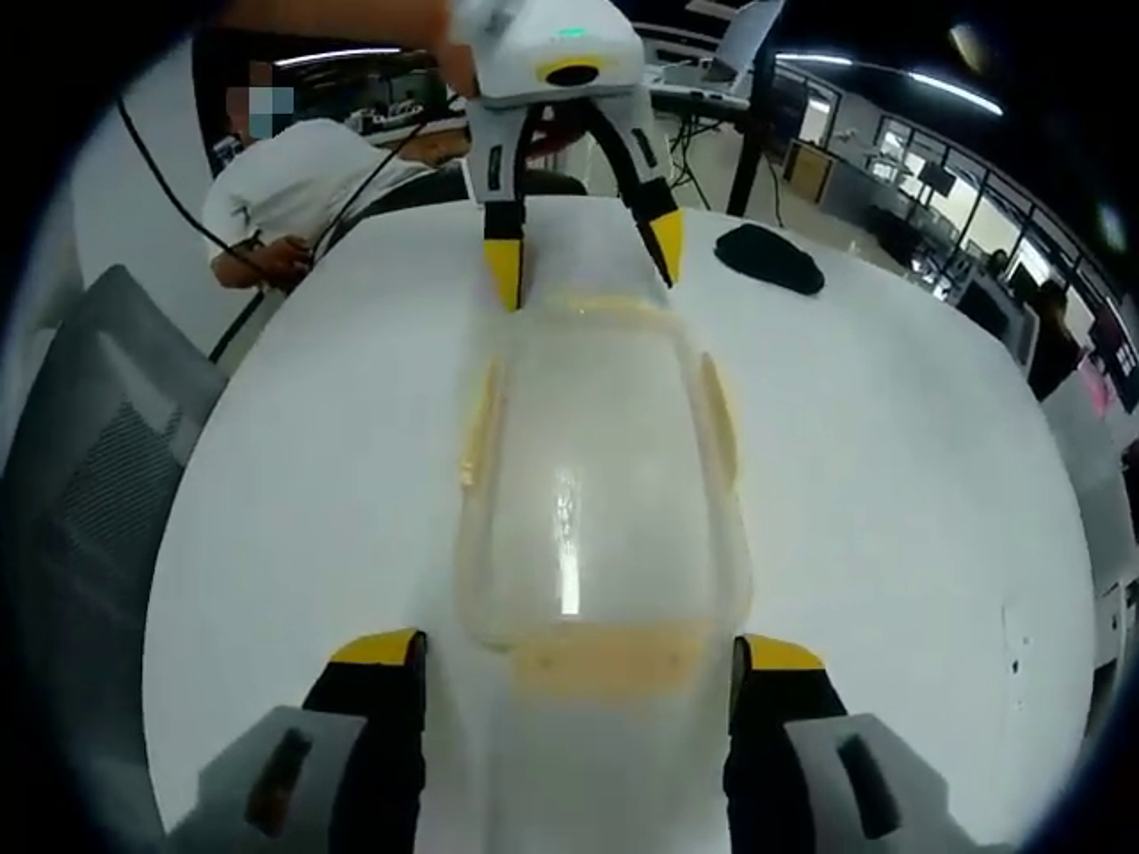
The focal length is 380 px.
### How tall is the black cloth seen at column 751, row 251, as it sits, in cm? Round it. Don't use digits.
Three centimetres

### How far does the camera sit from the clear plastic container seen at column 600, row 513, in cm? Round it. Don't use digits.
Fifteen centimetres

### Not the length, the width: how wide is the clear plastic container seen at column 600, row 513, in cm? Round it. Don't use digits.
Twelve centimetres

